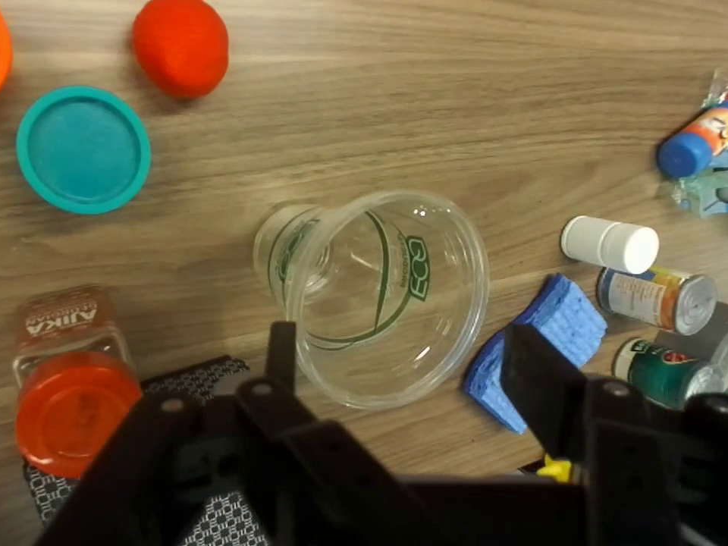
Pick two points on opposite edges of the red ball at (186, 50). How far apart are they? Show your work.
Actual span ≈ 4.2 cm
Opposite edges: (133, 50), (228, 50)
Span in the image = 228 - 133 = 95 px
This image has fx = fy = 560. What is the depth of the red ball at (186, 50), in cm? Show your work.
Depth = focal length · actual span / span in the image = 560 · 4.2 / 95 = 24.8 cm
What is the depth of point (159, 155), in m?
0.289
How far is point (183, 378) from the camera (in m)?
0.305
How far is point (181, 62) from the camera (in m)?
0.242
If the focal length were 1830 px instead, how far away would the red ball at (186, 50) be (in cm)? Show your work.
Depth = focal length · actual span / span in the image = 1830 · 4.2 / 95 = 80.9 cm
